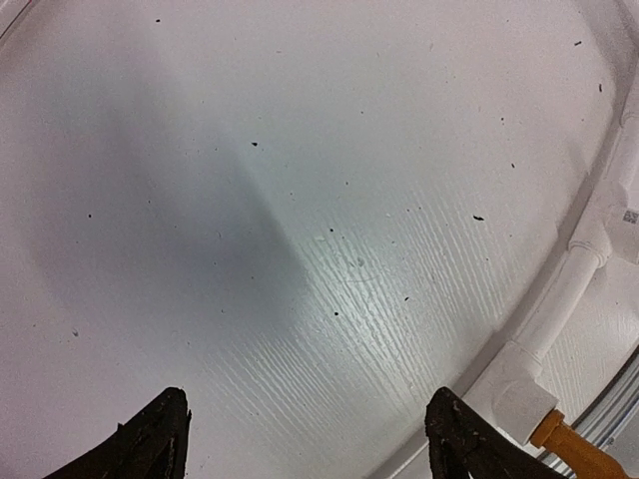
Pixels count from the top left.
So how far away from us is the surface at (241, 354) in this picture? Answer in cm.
Approximately 18.1 cm.

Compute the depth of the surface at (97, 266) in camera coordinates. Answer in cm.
Approximately 16.4 cm.

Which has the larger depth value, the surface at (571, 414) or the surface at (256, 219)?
The surface at (571, 414).

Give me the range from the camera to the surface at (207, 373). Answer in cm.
Approximately 17.9 cm.

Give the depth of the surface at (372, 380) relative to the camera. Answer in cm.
Approximately 19.5 cm.

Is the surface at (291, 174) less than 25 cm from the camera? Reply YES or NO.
YES.

